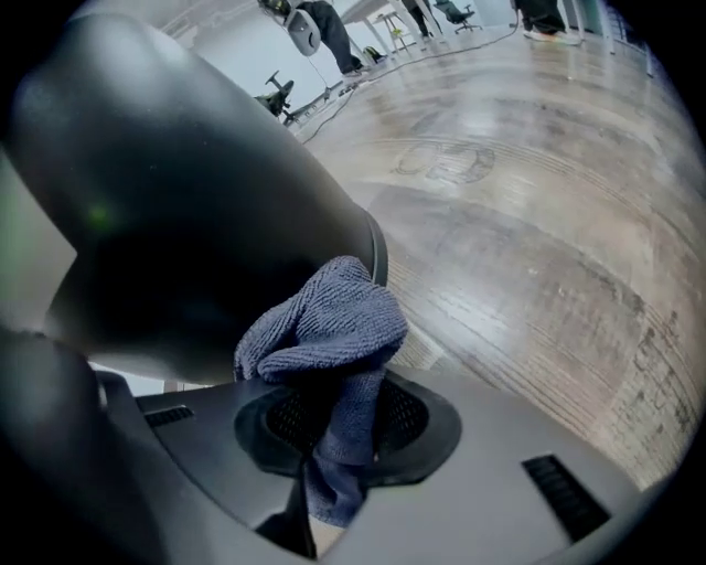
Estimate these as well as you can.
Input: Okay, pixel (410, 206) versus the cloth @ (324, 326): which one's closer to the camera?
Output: The cloth @ (324, 326).
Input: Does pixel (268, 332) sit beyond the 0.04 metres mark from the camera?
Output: Yes.
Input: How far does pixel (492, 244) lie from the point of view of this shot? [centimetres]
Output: 9.1 centimetres.
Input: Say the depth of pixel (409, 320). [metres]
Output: 0.109 metres.
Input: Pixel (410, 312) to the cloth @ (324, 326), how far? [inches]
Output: 2.5 inches.
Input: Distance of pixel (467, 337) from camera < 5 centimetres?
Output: No.
